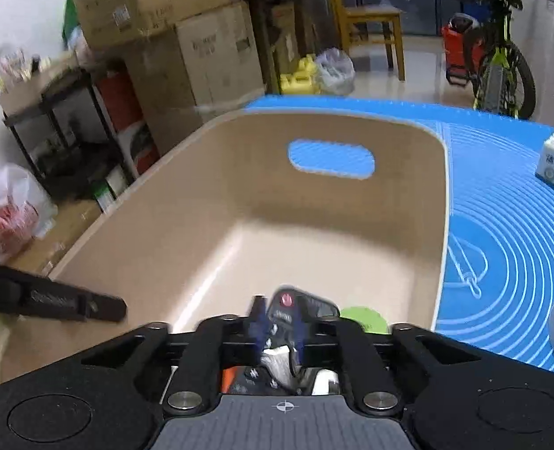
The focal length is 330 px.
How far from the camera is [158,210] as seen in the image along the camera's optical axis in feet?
0.837

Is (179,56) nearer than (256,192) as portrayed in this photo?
No

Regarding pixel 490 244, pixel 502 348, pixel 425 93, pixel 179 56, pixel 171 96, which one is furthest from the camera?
pixel 425 93

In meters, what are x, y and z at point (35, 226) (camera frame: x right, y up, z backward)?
(-0.764, -0.002, -0.849)

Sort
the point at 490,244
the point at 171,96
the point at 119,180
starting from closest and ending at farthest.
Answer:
the point at 490,244 → the point at 171,96 → the point at 119,180

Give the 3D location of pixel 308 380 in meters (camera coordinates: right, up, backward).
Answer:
(0.018, -0.092, -0.181)

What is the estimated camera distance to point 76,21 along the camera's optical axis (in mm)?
924

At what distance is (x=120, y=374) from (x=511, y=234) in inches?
13.96

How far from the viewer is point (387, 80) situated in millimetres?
1863

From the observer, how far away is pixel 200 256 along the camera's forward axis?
30.8 centimetres

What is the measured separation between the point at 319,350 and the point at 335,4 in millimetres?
1995

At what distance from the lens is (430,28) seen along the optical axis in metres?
2.457

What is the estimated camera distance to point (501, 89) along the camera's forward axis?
0.512 meters

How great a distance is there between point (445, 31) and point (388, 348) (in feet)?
7.490

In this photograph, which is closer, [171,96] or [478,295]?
[478,295]

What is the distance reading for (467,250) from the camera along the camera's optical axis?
11.10 inches

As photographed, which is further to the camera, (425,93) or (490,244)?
(425,93)

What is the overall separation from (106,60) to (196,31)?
0.336 metres

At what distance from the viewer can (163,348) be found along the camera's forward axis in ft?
0.266

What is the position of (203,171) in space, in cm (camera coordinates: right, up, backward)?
(-6.7, 4.8, -29.4)

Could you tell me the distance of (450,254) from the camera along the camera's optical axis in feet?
0.929

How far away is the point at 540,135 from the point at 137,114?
1.131 meters

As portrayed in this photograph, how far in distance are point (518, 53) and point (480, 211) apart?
120.1cm
